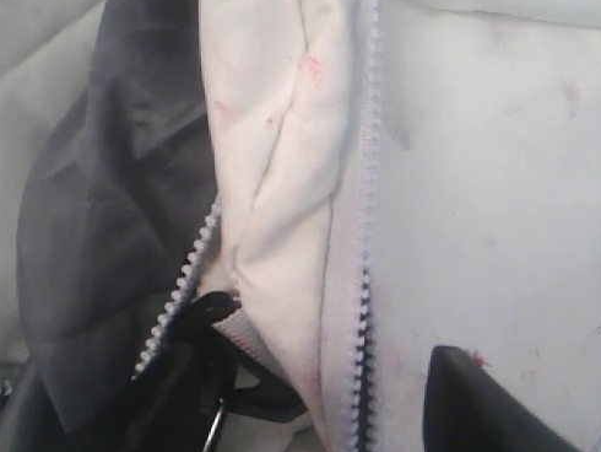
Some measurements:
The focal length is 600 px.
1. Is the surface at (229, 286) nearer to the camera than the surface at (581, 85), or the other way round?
The surface at (229, 286)
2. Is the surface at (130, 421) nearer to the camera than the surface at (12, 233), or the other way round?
The surface at (130, 421)
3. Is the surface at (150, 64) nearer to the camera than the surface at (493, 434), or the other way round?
The surface at (493, 434)
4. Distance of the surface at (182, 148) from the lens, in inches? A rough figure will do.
5 inches
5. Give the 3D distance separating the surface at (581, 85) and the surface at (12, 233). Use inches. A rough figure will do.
8 inches
